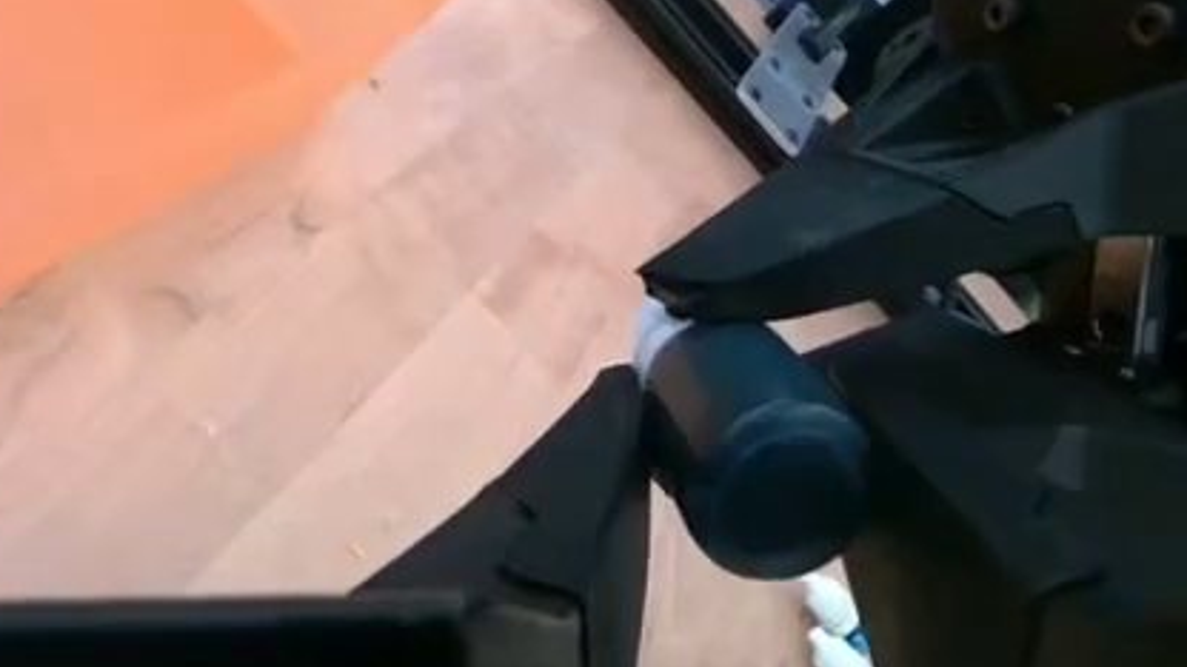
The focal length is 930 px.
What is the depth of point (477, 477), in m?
0.281
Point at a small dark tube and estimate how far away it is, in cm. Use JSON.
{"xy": [743, 460], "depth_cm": 8.3}
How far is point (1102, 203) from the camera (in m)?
0.110
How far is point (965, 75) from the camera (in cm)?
13.3
